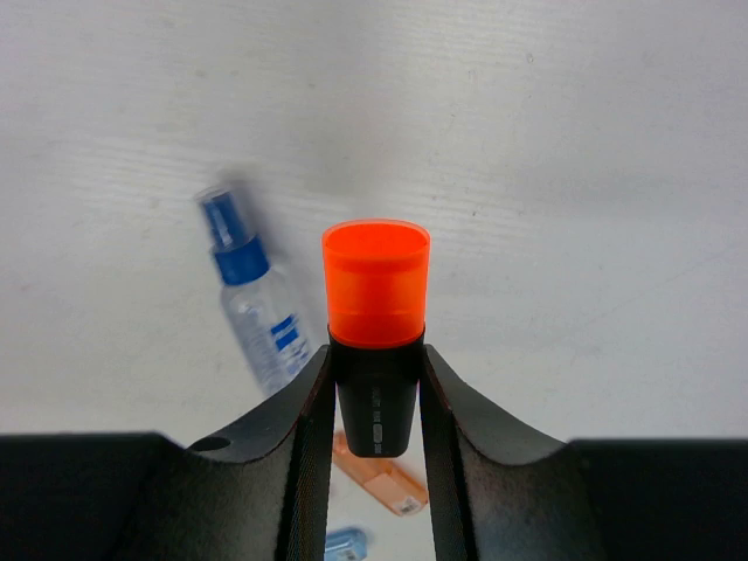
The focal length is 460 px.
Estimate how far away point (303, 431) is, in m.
0.081
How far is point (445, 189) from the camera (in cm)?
21.8
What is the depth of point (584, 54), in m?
0.192
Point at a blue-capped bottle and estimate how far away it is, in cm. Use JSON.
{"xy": [263, 316], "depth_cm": 21.6}
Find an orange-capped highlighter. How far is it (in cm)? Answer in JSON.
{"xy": [375, 257], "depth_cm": 11.5}
